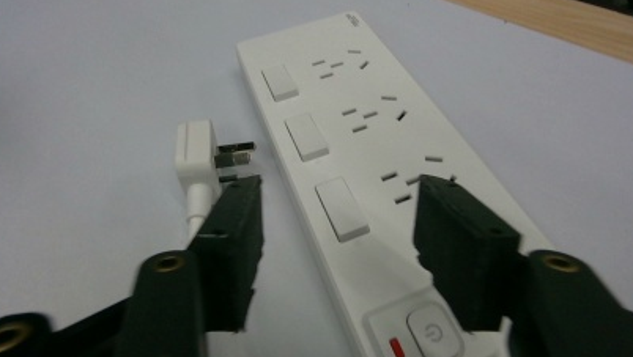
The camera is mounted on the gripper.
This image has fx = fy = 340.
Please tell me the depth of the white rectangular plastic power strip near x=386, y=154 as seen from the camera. 16.2 cm.
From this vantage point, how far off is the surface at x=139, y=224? 17.8 cm.
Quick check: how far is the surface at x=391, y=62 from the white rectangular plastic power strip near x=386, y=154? 6.8 cm.
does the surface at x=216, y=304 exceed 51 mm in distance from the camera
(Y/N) Y.
